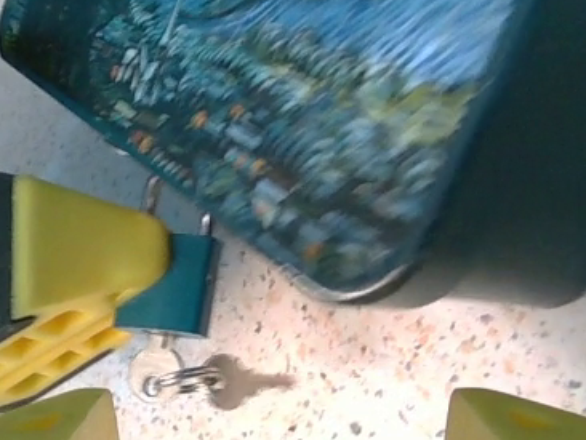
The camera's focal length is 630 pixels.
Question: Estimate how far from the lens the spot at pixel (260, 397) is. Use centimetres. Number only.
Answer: 19.8

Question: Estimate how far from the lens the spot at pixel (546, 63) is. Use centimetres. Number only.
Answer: 8.1

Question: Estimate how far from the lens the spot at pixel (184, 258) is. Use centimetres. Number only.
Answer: 15.5

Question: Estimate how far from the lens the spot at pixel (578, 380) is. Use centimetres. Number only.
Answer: 13.7

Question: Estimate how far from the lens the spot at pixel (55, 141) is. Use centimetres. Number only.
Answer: 31.8

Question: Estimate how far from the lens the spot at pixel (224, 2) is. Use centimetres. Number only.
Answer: 11.6

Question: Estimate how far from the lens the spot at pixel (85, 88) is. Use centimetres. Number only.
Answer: 14.7

